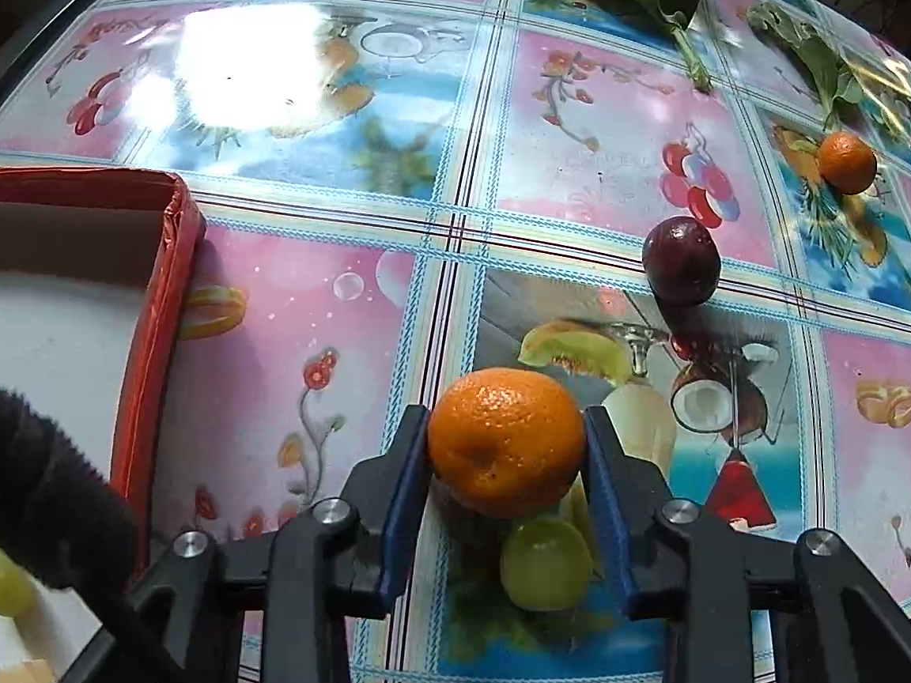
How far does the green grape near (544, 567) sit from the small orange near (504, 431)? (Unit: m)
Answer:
~0.039 m
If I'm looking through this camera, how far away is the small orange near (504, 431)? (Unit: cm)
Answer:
~9.8 cm
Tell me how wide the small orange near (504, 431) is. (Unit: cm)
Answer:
~3.5 cm
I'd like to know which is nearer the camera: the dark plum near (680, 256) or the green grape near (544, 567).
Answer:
The green grape
